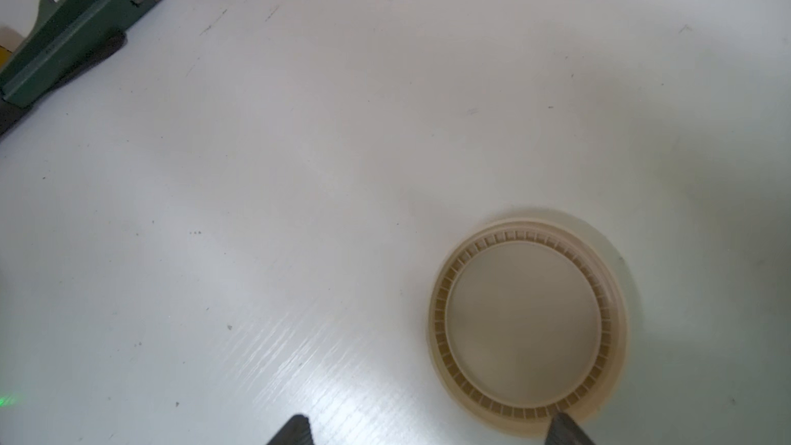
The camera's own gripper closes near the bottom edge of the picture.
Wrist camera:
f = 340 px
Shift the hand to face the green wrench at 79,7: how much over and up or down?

21.9 cm left / 11.2 cm up

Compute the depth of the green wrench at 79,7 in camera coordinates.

21.6 cm

